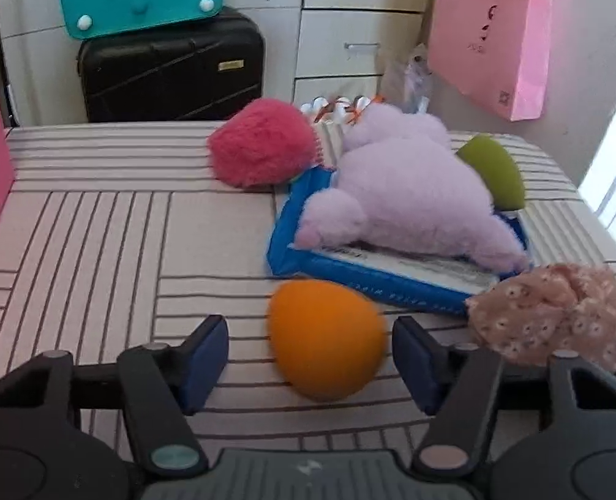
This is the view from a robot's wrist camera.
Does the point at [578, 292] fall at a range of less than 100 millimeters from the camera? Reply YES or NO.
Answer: NO.
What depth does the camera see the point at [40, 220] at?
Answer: 211 millimeters.
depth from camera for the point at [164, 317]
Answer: 184 millimeters.
